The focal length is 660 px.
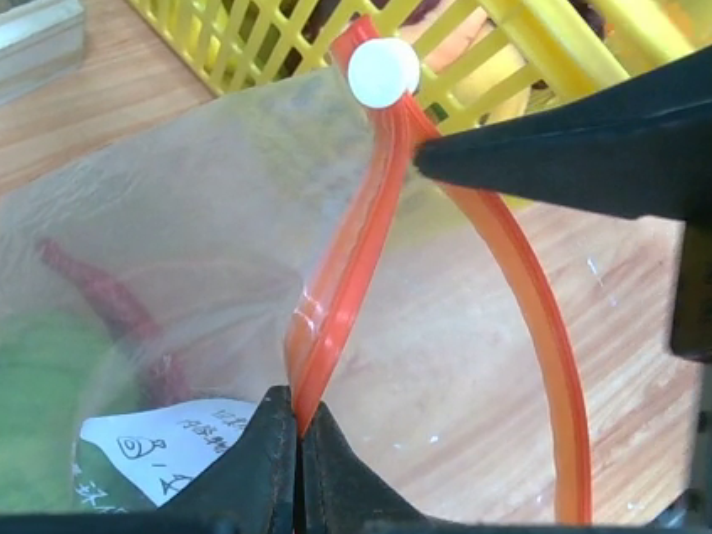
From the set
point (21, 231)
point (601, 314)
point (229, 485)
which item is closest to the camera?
point (229, 485)

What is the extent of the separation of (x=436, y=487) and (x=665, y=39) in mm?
296

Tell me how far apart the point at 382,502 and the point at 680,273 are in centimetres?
13.6

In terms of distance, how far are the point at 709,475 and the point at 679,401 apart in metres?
0.390

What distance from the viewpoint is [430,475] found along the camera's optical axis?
1.331 ft

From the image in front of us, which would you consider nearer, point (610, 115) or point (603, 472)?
point (610, 115)

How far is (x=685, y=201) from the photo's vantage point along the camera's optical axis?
0.177m

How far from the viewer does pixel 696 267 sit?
0.590 feet

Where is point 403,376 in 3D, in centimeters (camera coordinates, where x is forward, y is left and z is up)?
(41.6, -2.9, -7.0)

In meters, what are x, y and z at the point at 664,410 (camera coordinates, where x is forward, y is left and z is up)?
(0.504, -0.231, -0.108)

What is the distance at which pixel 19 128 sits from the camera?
1.161ft

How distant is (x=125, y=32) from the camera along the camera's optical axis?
1.299 feet

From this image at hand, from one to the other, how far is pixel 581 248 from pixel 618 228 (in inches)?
1.75

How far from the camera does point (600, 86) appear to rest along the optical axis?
0.204 metres

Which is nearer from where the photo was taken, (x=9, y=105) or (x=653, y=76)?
(x=653, y=76)

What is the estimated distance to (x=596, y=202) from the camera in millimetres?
184

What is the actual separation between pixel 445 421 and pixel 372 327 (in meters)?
0.077

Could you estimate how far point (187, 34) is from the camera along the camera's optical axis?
370mm

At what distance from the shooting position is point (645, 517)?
18.49 inches

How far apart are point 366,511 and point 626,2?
0.538ft

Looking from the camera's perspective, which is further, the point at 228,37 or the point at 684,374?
the point at 684,374

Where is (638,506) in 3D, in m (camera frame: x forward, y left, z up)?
(0.470, -0.201, -0.171)

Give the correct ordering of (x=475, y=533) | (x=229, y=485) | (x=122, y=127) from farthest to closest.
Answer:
(x=122, y=127) > (x=229, y=485) > (x=475, y=533)
